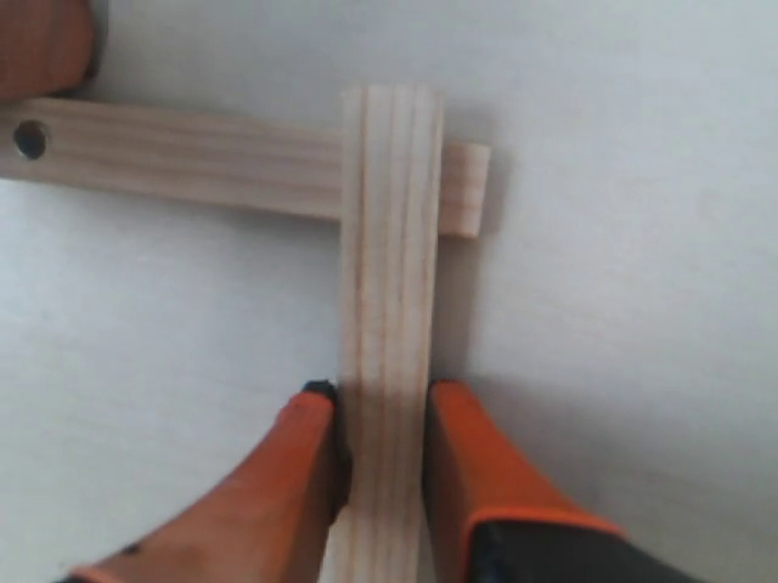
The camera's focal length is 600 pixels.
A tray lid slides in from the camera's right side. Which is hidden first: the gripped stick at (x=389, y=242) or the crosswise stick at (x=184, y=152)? the gripped stick
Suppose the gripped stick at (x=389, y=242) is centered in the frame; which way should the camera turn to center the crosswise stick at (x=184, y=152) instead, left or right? left
